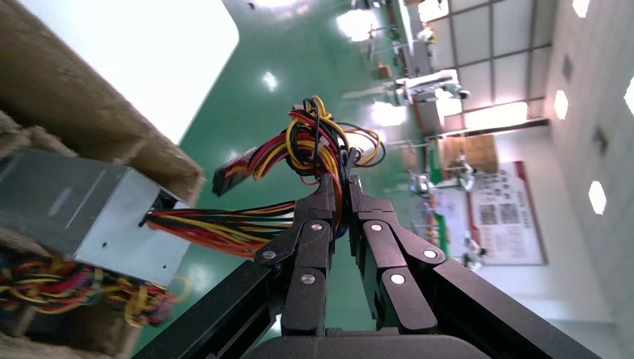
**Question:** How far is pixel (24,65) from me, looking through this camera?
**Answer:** 0.35 meters

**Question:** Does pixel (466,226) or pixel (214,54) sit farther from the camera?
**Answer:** pixel (466,226)

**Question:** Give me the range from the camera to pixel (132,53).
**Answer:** 0.69 meters

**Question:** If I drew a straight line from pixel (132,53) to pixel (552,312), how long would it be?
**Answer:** 6.97 meters

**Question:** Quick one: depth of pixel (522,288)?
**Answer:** 5.87 meters

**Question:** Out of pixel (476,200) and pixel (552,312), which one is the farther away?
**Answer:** pixel (476,200)

